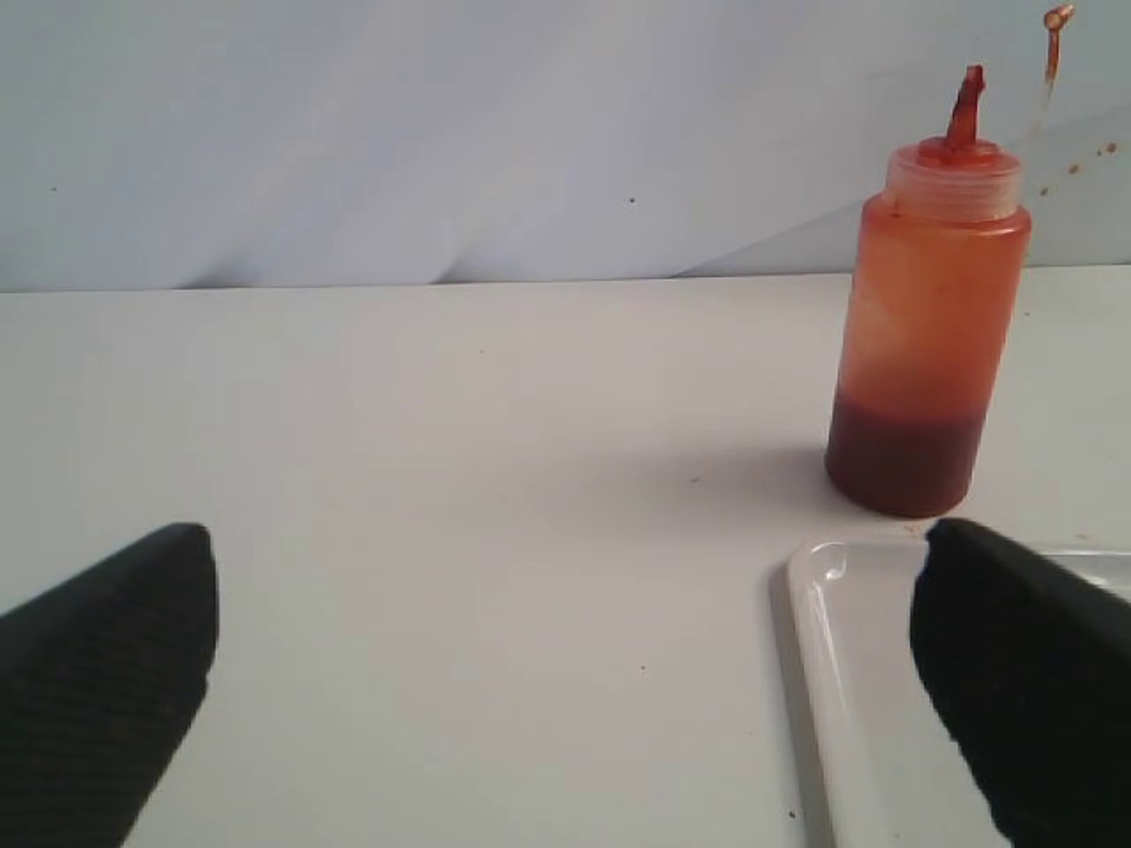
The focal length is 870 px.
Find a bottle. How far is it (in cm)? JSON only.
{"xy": [921, 327], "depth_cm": 39.6}
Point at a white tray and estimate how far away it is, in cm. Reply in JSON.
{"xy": [831, 620], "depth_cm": 38.5}
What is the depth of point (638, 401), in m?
0.56
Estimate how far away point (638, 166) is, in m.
0.68
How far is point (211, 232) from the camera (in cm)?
69.9
